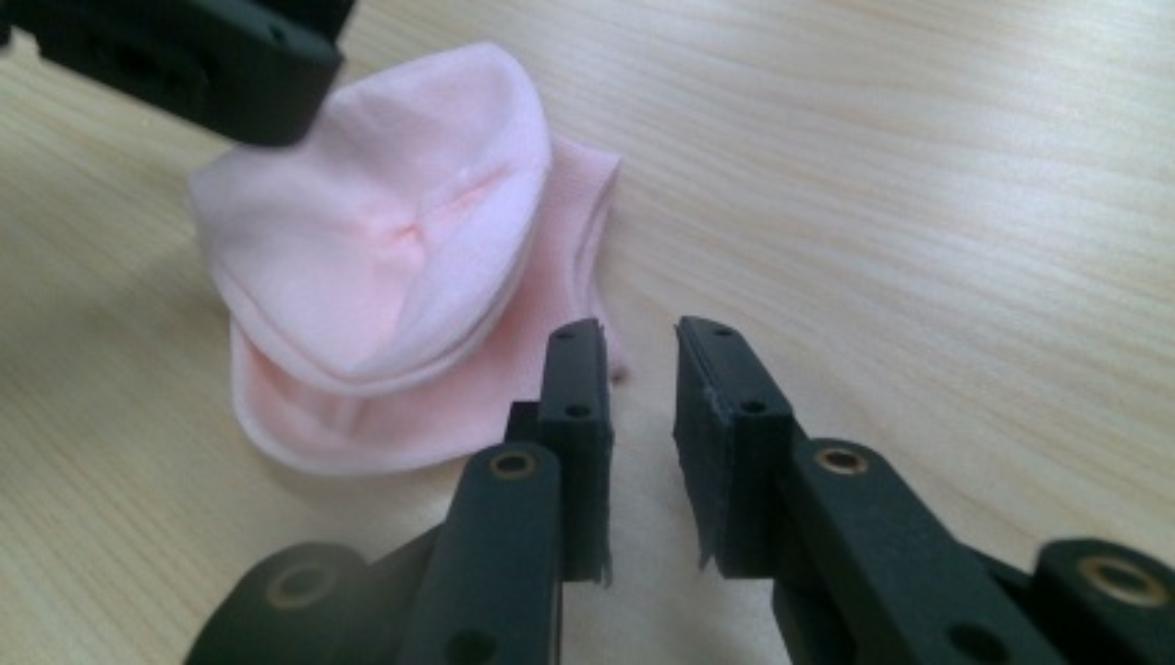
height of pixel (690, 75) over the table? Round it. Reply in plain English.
It's 0 in up.
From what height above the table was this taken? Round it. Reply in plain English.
The camera is at 4 in.
